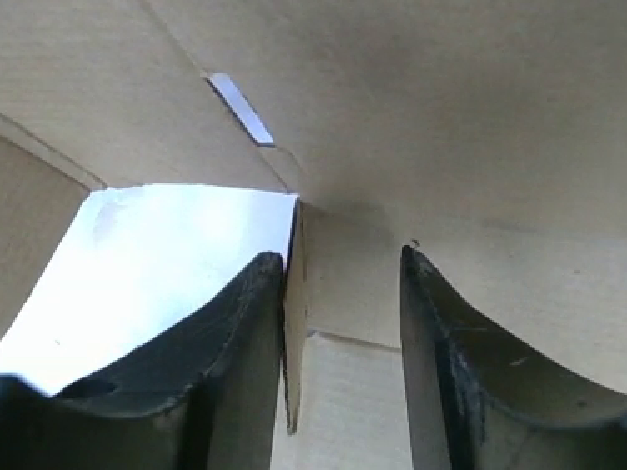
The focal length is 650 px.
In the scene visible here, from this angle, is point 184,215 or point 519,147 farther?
point 184,215

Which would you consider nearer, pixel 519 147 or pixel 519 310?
pixel 519 147

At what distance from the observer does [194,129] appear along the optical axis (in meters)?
0.13

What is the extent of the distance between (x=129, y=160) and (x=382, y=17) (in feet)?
0.30

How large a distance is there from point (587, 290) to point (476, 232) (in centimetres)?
3.1

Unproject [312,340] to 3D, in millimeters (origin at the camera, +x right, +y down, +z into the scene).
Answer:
(0, 31, 196)

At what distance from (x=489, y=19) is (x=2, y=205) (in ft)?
0.38

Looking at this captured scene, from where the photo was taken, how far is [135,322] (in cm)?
21.1

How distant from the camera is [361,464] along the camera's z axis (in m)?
0.20

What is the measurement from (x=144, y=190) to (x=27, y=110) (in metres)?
0.07

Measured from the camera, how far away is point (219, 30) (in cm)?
9.6

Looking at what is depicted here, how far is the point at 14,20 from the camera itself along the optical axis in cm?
9.9

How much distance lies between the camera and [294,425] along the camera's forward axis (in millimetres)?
195

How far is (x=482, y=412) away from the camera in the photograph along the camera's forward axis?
0.205 ft

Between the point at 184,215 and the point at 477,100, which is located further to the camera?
the point at 184,215

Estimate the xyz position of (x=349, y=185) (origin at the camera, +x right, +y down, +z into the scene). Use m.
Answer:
(0.008, -0.011, 0.150)

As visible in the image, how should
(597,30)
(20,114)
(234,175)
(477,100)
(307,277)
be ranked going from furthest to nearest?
(307,277), (234,175), (20,114), (477,100), (597,30)

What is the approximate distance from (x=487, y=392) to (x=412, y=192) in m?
0.08

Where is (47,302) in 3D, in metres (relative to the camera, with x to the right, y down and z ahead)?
(-0.087, 0.022, 0.218)

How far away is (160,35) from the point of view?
0.10m

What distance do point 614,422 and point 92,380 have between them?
0.06m

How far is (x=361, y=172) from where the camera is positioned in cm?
14.1

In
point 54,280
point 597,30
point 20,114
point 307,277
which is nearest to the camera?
point 597,30
